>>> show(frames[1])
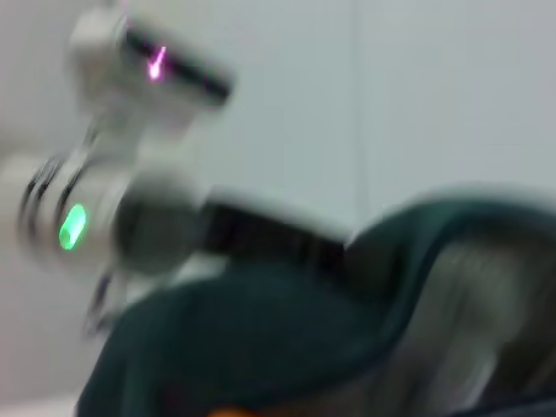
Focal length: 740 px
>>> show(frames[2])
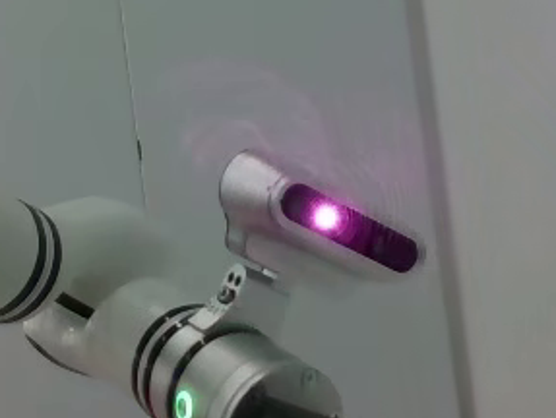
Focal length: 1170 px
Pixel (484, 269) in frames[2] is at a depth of 130.9 cm.
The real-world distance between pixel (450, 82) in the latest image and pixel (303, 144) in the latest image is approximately 20.9 cm.
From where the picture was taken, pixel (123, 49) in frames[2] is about 141.5 cm away.
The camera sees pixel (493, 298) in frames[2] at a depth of 130.1 cm.
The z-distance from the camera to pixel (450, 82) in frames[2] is 132.3 cm.
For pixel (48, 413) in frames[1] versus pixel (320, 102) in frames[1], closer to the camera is pixel (48, 413) in frames[1].
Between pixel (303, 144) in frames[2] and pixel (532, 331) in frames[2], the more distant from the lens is pixel (303, 144) in frames[2].
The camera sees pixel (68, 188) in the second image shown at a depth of 142.3 cm.
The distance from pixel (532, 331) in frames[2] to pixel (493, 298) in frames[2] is 11.0 cm.
